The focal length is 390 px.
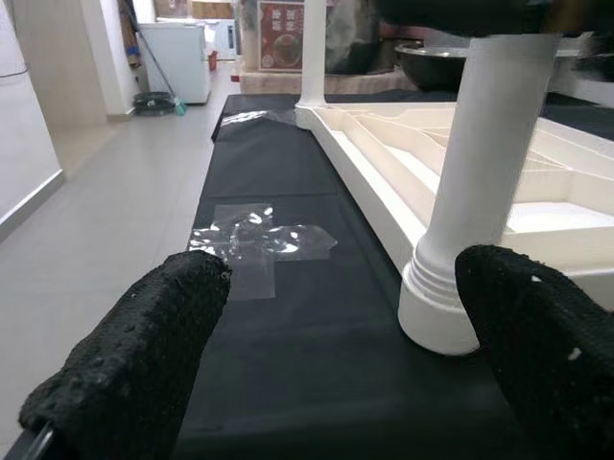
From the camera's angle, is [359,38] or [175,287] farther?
[359,38]

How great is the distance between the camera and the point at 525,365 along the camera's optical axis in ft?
0.244

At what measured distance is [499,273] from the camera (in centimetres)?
8.2

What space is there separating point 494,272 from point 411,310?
161mm

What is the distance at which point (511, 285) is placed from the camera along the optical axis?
0.078 metres

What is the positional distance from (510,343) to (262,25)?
127.0 cm

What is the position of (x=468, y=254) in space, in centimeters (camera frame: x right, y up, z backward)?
(3.8, -0.5, -9.6)

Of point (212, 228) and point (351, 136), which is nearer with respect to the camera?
point (212, 228)

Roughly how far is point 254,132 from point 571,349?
0.632 meters

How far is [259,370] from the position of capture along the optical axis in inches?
9.04

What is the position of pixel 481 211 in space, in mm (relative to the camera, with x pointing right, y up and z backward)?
(83, 12, -198)

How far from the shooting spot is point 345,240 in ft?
1.179

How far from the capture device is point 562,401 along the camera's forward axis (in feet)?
0.216

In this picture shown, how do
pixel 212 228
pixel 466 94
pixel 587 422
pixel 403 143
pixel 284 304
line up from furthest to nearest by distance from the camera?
pixel 403 143 > pixel 212 228 > pixel 284 304 > pixel 466 94 > pixel 587 422

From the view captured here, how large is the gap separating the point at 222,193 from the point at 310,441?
0.303m

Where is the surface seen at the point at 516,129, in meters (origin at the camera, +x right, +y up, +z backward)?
(0.091, 0.047, -0.178)

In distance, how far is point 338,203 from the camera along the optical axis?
425 millimetres

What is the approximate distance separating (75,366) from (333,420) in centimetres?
17.4

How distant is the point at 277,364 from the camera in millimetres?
233

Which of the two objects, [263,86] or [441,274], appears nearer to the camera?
[441,274]

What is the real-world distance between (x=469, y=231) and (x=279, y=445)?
14.5 centimetres

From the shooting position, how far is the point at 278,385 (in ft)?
0.725

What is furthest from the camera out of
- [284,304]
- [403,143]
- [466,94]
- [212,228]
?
[403,143]
